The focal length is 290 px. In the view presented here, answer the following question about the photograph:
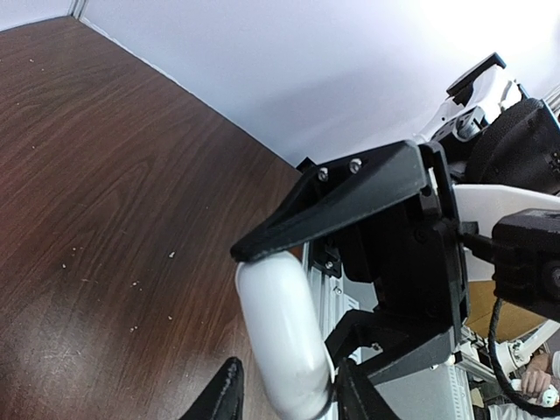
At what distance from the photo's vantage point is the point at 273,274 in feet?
0.301

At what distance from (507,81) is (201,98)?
597 mm

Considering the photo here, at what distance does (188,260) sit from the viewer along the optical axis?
33.0cm

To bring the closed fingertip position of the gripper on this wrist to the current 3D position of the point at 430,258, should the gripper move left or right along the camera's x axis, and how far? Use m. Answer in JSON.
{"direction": "right", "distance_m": 0.064}

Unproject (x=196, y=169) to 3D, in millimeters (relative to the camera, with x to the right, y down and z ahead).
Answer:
(-139, -76, 431)

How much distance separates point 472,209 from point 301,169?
60.0 cm

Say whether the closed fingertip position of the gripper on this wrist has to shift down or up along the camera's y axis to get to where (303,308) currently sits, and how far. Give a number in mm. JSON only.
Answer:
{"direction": "up", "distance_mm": 25}

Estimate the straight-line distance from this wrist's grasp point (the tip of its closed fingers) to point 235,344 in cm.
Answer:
23.3

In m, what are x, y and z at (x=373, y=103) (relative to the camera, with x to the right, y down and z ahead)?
(0.186, -0.252, 0.592)

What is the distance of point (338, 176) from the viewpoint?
0.134 m

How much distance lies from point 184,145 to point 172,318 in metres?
0.282

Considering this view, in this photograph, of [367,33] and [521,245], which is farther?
[367,33]

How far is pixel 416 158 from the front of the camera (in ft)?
0.348

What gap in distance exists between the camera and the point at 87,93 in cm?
36.0

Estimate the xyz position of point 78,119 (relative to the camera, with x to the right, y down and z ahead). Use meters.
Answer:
(-0.293, -0.139, 0.324)

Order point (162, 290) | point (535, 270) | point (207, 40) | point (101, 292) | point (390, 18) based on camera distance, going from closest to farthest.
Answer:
point (535, 270) < point (101, 292) < point (162, 290) < point (390, 18) < point (207, 40)

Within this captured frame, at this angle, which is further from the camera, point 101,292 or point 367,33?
point 367,33

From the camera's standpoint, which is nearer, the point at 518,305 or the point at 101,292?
the point at 518,305

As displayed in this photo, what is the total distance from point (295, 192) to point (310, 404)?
9.0cm

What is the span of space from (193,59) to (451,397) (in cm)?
93.6

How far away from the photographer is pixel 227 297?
335 millimetres

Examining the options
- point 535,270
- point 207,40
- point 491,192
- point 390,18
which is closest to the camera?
point 535,270

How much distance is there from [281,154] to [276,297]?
62.8 cm

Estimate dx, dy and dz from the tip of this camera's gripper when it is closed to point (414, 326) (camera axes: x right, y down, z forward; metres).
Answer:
(0.062, 0.001, 0.039)

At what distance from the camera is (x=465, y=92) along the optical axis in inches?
14.45

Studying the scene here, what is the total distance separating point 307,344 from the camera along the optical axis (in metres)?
0.087

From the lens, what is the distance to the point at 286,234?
9.5 centimetres
